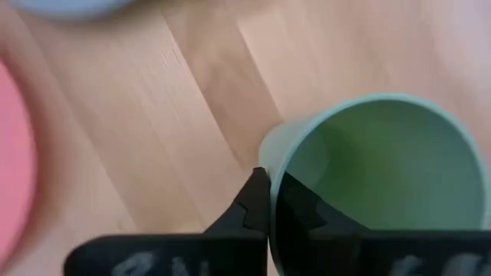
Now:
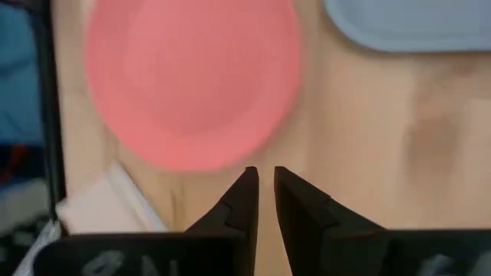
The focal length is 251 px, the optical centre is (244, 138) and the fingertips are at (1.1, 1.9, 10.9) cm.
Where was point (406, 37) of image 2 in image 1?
out of view
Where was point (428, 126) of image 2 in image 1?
[216, 73]
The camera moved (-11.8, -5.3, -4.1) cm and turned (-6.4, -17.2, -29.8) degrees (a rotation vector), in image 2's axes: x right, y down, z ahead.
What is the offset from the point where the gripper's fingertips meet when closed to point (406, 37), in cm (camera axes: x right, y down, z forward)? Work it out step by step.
Same point in image 1: out of view, so can't triangulate
Depth by eye ≈ 21.9 cm
Right of the camera ≈ 14.4 cm
Down from the camera ≈ -9.0 cm
Offset = (right, down, depth) − fingertips = (14.4, -9.0, 21.9) − (1.1, 1.9, 10.9) = (13.3, -10.9, 11.0) cm
Would closing now pinch that exact spot? no
